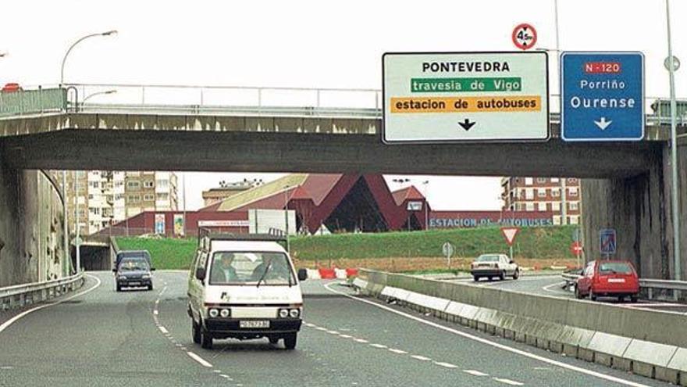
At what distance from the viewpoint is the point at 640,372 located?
16.7m

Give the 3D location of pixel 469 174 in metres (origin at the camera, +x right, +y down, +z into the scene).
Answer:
(4.78, -0.71, 49.81)

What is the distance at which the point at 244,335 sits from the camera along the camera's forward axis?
844 inches

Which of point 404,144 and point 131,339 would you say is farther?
point 404,144

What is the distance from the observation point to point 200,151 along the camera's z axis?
45000 mm

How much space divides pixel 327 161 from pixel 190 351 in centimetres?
2535

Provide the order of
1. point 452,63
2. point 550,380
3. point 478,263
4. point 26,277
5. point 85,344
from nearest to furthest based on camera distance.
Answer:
point 550,380 < point 85,344 < point 452,63 < point 26,277 < point 478,263

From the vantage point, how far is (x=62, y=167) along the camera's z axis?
4725cm

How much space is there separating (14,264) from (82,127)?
7.50 meters

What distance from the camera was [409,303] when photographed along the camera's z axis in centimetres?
3747

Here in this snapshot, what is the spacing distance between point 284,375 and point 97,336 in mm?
9878

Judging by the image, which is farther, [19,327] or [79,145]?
[79,145]

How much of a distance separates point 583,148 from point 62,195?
40753mm

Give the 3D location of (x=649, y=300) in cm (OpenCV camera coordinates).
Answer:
(992, 347, 4266)

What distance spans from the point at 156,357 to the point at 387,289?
78.3 ft

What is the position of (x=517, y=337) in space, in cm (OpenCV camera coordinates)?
(314, 259, 2375)

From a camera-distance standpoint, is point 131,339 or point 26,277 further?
point 26,277

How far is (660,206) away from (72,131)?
67.1 feet

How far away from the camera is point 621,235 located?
51.9 metres

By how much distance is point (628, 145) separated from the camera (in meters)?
46.4

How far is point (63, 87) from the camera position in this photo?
4334 centimetres

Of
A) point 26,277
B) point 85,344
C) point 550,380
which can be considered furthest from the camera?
point 26,277

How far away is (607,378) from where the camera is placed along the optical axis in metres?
16.3
